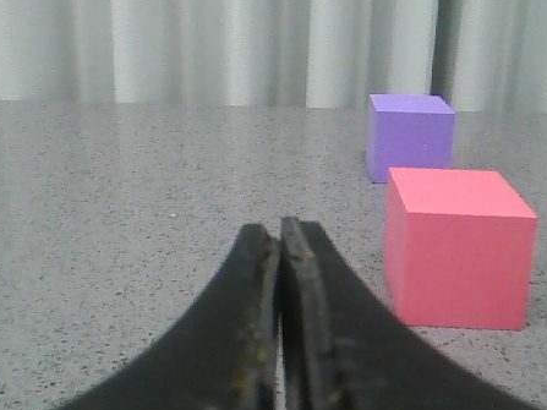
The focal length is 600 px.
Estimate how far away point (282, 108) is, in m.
0.715
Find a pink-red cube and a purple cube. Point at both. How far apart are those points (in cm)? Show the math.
Pink-red cube: at (460, 227), depth ≈ 28.1 cm
Purple cube: at (411, 127), depth ≈ 46.9 cm
Offset in the image plane ≈ 5.0 cm
Depth offset = 46.9 - 28.1 = 18.8 cm
Total distance = sqrt(offset in the image plane^2 + depth offset^2) = sqrt(5.0^2 + 18.8^2) = 19.5 cm
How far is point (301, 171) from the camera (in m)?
0.503
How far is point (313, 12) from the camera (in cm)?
69.6
